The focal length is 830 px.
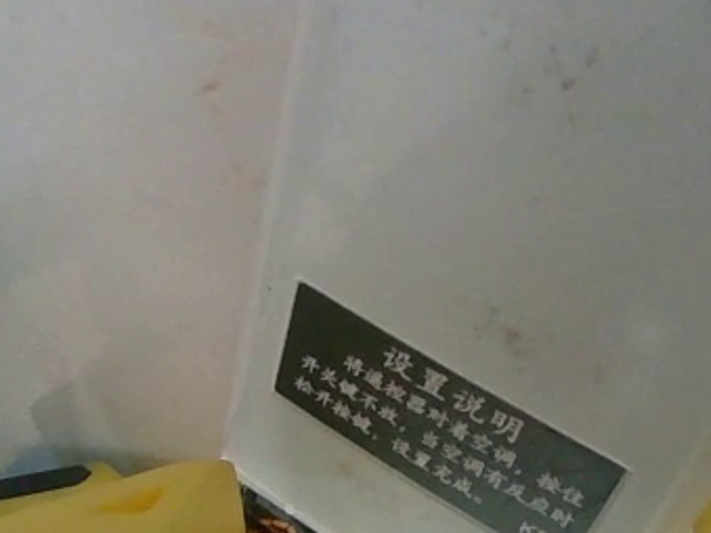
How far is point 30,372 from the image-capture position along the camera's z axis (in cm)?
16.4

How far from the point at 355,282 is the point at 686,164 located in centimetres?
3.5

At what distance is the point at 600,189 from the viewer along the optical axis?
65 millimetres

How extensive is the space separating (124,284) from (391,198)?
0.070 meters

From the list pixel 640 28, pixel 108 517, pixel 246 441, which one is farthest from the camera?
pixel 246 441

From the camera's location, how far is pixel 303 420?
98 mm

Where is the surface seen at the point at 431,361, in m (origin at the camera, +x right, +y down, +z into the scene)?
(0.008, 0.009, 0.082)

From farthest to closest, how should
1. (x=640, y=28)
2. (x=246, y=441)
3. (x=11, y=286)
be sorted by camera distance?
1. (x=11, y=286)
2. (x=246, y=441)
3. (x=640, y=28)

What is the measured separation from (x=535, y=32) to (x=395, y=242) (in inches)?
0.96

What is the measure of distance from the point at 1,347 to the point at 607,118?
0.447 ft

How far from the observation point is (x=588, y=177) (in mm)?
65

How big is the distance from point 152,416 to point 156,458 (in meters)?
0.010

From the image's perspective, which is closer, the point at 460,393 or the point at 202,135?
the point at 460,393

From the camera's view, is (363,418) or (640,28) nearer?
(640,28)

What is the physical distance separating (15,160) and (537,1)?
0.098 m

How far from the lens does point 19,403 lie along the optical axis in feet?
0.567

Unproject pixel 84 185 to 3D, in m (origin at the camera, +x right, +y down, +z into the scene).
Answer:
(-0.040, -0.012, 0.128)

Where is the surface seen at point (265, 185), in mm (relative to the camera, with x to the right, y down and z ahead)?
(-11, -10, 107)

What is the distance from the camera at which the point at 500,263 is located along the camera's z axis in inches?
2.88

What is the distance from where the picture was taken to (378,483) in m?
0.096

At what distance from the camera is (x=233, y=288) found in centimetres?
12.0

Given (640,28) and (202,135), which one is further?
(202,135)

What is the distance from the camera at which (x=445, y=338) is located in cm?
8.0
